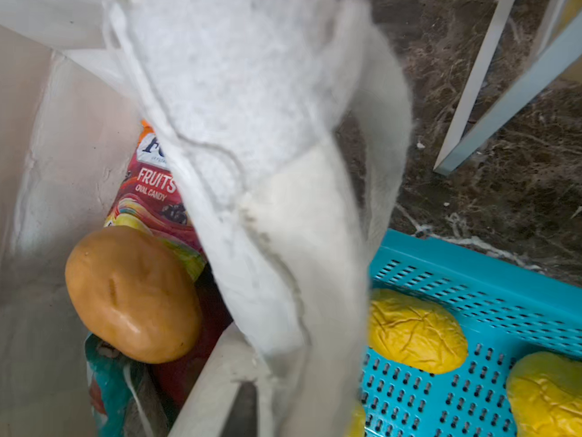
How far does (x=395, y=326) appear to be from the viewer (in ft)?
0.758

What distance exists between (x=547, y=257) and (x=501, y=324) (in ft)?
0.259

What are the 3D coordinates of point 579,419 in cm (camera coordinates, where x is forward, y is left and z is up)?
(20.2, -18.5, -12.2)

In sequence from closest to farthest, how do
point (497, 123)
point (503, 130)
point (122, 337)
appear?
point (122, 337)
point (497, 123)
point (503, 130)

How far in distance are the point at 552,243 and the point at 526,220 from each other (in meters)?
0.026

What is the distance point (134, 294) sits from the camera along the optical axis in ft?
0.507

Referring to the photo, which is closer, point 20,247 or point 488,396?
point 20,247

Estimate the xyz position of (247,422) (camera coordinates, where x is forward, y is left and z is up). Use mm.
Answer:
(67, 10, -44)

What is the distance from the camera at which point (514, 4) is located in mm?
299

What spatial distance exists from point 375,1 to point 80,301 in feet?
1.196

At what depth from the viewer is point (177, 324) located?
16.3 centimetres

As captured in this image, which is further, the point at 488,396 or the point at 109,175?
the point at 488,396

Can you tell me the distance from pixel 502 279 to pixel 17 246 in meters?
0.316

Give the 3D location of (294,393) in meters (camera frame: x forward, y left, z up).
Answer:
(0.069, -0.001, -0.038)

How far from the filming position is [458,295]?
0.716 feet

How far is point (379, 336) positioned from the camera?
235 mm

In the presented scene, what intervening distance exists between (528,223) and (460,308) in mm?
101

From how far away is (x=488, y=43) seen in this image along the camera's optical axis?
0.298 meters

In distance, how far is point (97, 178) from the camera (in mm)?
233

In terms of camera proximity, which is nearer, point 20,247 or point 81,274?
point 81,274

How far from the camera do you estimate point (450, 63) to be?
30.2 cm

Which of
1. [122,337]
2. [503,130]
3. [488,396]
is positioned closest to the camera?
[122,337]
